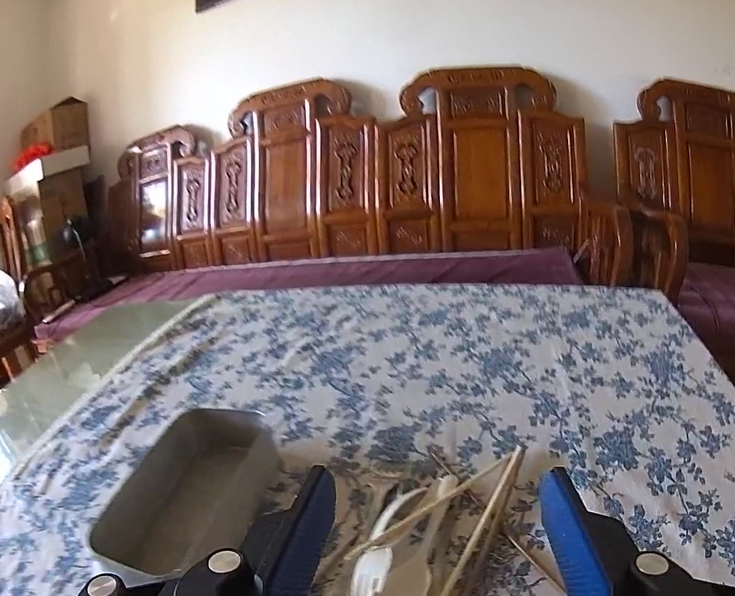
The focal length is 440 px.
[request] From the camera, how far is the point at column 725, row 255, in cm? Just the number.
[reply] 112.7
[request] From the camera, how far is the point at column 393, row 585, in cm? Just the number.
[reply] 26.8
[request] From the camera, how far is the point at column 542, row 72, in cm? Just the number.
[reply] 129.0
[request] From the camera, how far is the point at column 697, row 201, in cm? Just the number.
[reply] 115.0
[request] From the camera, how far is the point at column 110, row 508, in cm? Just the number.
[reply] 32.2
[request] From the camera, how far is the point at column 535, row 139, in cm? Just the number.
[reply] 131.6
